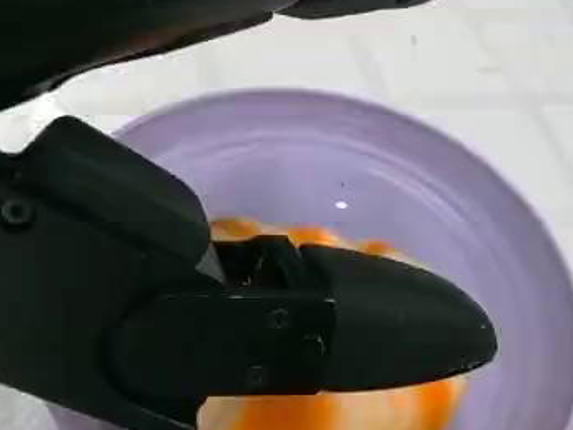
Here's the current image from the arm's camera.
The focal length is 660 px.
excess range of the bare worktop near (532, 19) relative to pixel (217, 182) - 16.3 cm
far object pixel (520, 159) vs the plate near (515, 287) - pixel (520, 159)
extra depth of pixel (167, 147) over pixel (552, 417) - 6.4 cm
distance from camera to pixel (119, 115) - 32.7 cm
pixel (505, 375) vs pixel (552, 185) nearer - pixel (505, 375)
